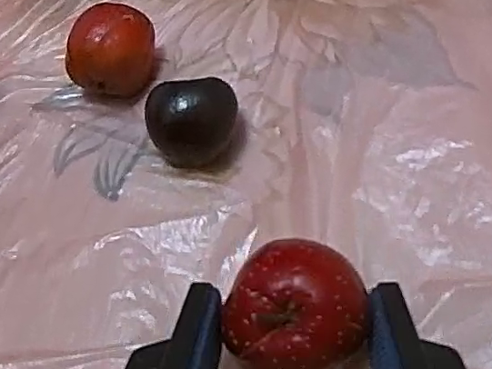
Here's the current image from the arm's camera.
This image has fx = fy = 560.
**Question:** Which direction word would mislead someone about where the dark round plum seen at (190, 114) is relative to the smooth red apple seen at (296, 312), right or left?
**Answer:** right

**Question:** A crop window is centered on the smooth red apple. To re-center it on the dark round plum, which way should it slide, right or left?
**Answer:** left

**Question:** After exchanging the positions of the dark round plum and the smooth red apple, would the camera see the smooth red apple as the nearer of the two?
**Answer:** no

